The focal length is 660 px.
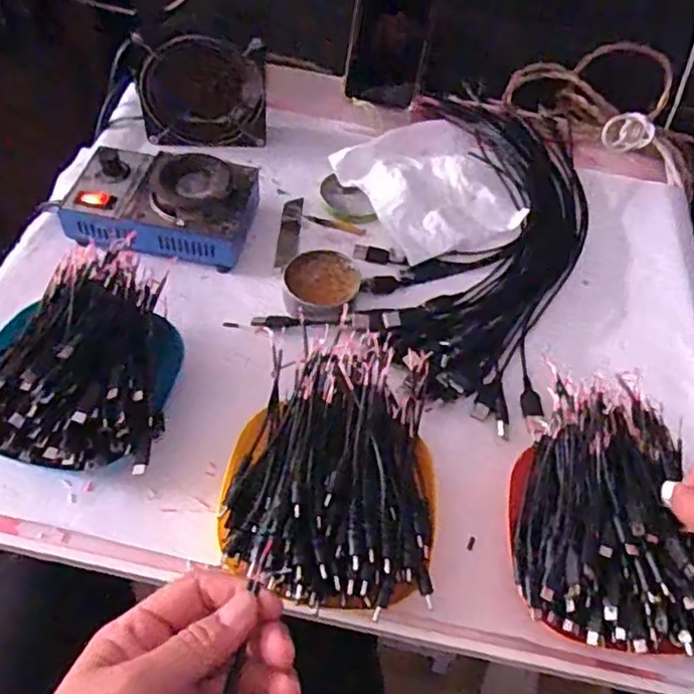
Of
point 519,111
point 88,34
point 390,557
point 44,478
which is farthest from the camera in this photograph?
point 88,34

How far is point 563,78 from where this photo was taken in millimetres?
706

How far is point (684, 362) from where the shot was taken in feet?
1.83

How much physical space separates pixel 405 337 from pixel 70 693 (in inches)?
13.30

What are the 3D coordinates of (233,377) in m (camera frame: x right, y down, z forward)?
(-0.086, 0.023, 0.504)

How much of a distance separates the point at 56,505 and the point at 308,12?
0.63 metres

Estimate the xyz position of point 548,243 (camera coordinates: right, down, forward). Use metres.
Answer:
(0.190, -0.097, 0.625)

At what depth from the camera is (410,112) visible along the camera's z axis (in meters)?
0.71

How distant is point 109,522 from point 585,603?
0.994ft

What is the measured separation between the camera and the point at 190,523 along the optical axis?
1.456 feet

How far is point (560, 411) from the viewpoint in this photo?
454 mm

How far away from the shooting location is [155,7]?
0.72 metres

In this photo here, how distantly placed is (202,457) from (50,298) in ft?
0.54

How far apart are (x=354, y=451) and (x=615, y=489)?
167 millimetres

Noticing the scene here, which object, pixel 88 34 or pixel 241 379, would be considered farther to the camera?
pixel 88 34

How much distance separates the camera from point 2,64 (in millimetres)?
884

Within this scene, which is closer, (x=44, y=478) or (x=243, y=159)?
(x=44, y=478)

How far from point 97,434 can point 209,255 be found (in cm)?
20.6

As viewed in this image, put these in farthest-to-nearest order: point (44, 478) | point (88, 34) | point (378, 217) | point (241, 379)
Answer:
point (88, 34)
point (378, 217)
point (241, 379)
point (44, 478)

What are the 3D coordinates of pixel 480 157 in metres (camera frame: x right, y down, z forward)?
(0.138, -0.196, 0.687)

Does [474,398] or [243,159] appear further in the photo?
[243,159]

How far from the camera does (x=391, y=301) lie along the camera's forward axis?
59.8cm

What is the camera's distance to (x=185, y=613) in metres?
0.30
